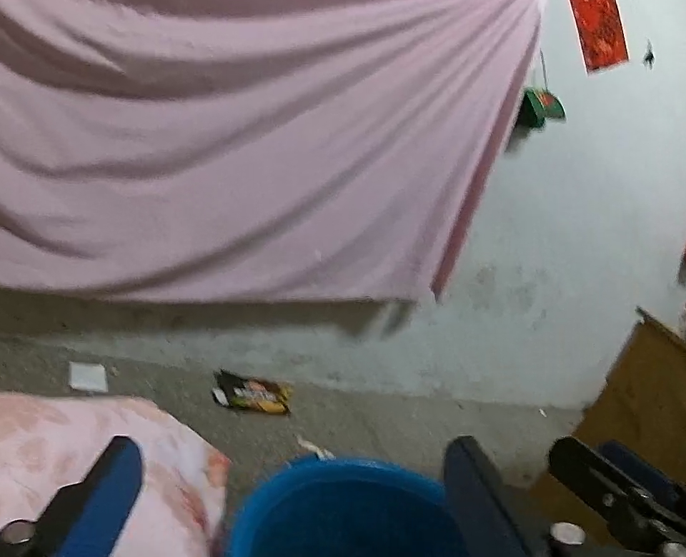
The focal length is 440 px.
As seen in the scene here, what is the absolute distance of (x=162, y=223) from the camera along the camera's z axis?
0.913 metres

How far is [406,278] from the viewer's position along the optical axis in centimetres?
121.4

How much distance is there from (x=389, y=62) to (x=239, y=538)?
3.454 ft

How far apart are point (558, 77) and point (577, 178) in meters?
0.393

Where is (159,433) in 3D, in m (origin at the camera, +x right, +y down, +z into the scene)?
(-0.140, 0.119, 0.302)

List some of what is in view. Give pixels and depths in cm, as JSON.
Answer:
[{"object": "floral cloth", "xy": [15, 437], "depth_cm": 21.3}]

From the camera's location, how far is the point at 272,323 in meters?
1.228

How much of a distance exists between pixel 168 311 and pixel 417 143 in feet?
2.571

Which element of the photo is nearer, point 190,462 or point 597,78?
point 190,462

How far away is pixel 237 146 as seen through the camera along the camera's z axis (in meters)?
0.943

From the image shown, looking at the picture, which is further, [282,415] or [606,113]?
[606,113]

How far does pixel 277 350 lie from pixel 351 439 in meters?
0.343

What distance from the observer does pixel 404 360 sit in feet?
4.882

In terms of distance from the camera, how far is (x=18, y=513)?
17.5 centimetres

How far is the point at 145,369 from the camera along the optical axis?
109.3 centimetres

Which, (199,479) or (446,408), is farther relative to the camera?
(446,408)

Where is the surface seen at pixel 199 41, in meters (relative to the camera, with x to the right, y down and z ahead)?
(-0.286, -0.518, 0.808)

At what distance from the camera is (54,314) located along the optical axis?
95.6 cm
